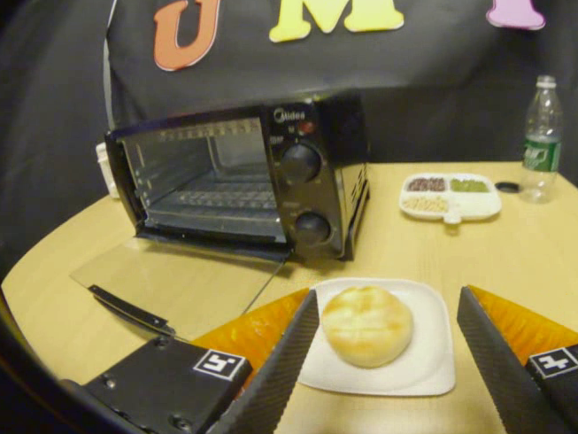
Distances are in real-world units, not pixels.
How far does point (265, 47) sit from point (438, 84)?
491 mm

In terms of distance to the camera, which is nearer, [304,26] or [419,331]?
[419,331]

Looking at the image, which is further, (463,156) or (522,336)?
(463,156)

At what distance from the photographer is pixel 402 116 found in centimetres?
61.9

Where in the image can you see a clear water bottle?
(542, 141)

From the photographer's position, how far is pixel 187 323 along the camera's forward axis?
11.70 inches

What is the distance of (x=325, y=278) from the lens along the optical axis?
13.12 inches

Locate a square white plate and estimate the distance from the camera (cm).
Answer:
[425,371], 17.6 cm

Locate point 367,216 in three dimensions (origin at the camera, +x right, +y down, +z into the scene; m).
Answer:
(0.125, 0.000, 0.444)

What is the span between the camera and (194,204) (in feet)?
1.565

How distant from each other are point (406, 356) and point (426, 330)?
0.036 m

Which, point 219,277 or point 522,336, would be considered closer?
point 522,336

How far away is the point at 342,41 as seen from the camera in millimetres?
588

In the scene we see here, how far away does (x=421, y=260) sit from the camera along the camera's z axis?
31.3cm

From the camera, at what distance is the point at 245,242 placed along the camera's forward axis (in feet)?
1.226

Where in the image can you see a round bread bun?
(367, 324)

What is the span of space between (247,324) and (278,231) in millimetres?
240

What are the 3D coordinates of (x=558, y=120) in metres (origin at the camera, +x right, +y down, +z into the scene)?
(0.393, -0.159, 0.258)

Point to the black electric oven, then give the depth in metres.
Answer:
[238,176], 0.576 metres

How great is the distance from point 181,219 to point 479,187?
50.5cm

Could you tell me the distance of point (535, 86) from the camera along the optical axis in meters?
0.429
